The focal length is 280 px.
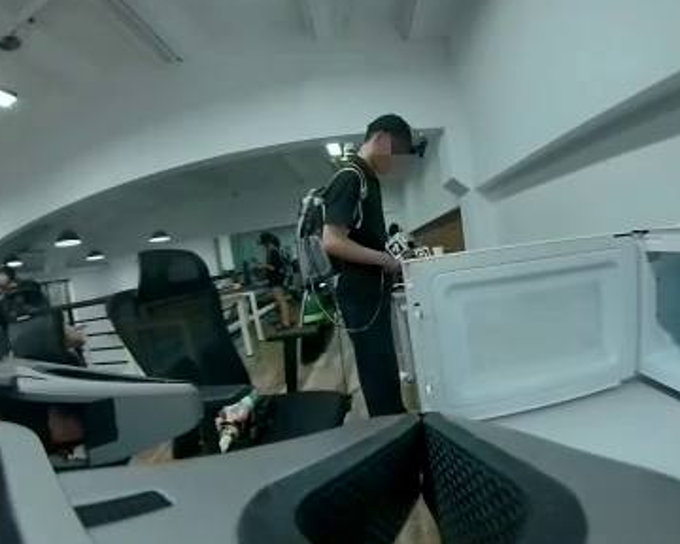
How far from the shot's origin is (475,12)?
5.391 feet

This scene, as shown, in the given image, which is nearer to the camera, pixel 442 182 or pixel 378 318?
pixel 378 318

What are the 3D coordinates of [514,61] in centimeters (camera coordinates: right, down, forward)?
(100.2, -135.7, 132.0)

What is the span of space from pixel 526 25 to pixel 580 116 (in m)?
0.756

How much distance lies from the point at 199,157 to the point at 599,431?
10.774ft

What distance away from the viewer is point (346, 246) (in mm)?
1102

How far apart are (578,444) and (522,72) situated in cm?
193.9

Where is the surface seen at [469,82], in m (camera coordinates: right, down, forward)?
(1.040, -1.704, 2.064)

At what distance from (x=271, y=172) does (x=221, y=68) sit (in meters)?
2.072

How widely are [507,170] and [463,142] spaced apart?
0.826 meters

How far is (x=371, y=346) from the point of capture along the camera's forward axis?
1.174 meters

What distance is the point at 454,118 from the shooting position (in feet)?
7.934

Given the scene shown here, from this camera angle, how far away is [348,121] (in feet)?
8.311

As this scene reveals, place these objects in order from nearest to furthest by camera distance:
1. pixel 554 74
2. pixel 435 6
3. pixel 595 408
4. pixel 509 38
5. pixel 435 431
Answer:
pixel 435 431 → pixel 595 408 → pixel 554 74 → pixel 509 38 → pixel 435 6

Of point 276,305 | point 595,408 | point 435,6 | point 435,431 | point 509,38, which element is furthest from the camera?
point 276,305

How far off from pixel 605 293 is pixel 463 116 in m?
2.674

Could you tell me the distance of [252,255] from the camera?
15.850ft

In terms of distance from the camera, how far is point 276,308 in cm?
429.8

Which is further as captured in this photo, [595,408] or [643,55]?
[643,55]

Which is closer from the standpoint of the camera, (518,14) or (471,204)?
(518,14)

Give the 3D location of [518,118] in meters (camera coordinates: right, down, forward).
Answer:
(1.071, -1.004, 1.436)

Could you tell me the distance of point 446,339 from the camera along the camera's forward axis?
34.8 centimetres

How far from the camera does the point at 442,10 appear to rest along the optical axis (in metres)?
1.964
